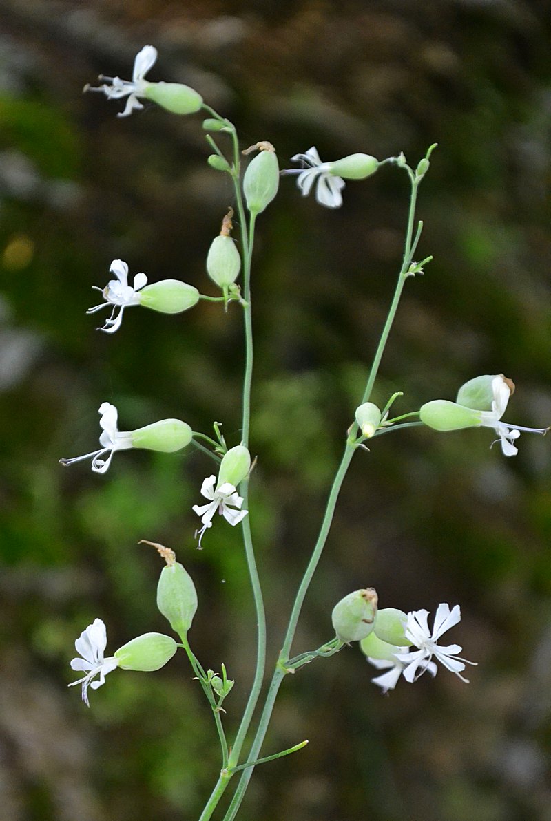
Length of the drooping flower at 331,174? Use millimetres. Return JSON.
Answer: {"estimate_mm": 19}
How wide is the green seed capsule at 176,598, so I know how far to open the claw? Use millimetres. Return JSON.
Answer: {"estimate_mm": 7}
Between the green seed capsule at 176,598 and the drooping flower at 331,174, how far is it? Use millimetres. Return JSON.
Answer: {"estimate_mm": 93}
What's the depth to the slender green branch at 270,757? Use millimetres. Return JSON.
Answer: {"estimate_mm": 194}
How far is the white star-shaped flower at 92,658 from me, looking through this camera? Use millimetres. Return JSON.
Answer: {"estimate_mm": 207}
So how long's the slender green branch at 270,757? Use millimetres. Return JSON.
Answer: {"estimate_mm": 14}
